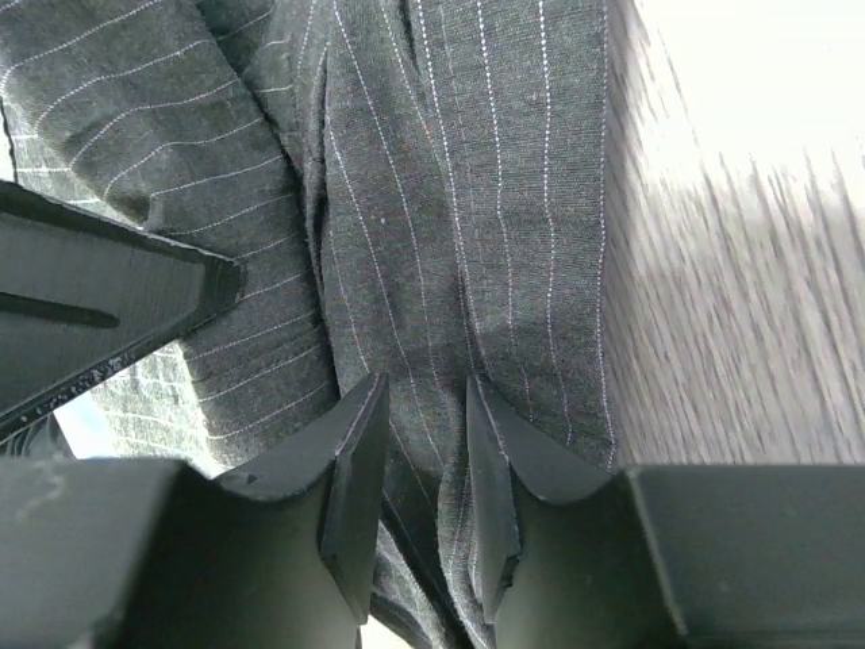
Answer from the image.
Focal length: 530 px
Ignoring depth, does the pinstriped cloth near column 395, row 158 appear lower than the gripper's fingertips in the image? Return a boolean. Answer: false
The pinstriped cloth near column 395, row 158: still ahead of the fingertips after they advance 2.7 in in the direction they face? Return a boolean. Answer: false
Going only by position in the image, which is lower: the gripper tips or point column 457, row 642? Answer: point column 457, row 642
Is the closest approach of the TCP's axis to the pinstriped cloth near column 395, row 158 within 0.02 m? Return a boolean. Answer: false
